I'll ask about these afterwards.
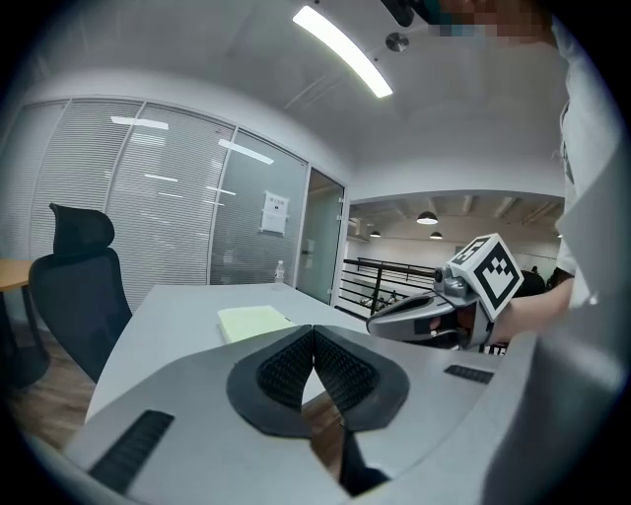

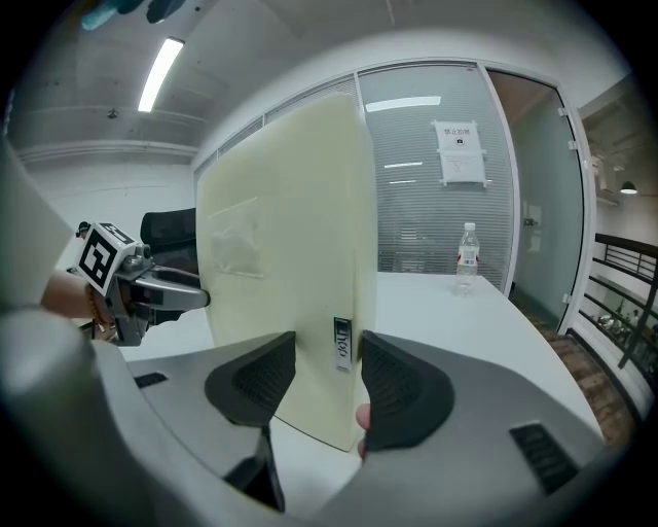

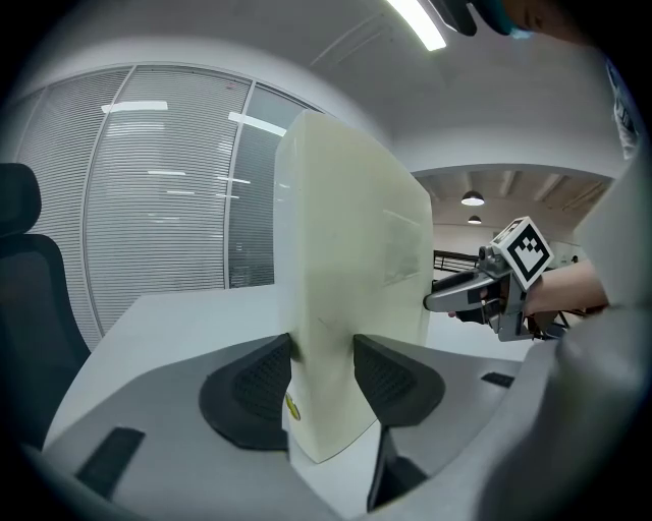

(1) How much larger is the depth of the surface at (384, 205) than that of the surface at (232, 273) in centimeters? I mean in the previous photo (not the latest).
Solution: 97 cm
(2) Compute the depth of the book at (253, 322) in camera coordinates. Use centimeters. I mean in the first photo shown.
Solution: 48 cm
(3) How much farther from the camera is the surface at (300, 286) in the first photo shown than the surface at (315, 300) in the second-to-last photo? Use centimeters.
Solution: 227 cm
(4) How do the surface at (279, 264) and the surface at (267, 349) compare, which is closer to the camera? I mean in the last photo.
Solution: the surface at (267, 349)
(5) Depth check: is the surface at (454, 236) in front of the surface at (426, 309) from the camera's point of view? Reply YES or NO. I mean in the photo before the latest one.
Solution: NO
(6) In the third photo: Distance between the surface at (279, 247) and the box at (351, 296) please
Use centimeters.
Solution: 6 cm
